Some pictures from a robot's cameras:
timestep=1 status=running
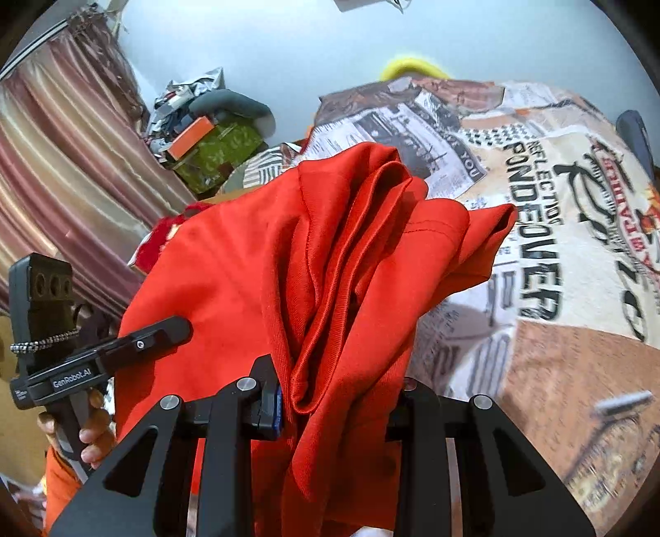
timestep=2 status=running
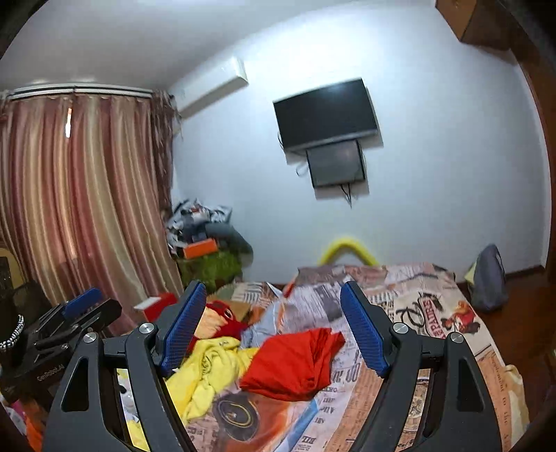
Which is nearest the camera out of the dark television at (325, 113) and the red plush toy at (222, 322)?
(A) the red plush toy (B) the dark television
A

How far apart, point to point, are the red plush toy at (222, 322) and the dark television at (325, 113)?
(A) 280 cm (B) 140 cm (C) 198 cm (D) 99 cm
B

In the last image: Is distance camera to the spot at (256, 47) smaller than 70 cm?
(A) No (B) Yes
A

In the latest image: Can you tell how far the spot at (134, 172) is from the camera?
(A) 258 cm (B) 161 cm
B

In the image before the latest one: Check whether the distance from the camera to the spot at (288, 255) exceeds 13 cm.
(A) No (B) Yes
A

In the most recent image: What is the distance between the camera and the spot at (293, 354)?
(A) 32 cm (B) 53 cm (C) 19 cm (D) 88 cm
B

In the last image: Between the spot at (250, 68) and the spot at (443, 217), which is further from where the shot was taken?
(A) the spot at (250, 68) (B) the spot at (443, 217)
A

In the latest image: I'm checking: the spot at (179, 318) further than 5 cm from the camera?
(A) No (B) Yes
B

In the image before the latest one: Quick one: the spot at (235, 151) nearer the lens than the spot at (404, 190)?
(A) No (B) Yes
A

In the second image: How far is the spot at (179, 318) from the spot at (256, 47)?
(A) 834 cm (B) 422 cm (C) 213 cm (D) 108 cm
C

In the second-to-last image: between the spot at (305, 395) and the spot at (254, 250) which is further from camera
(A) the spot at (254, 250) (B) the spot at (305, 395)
A

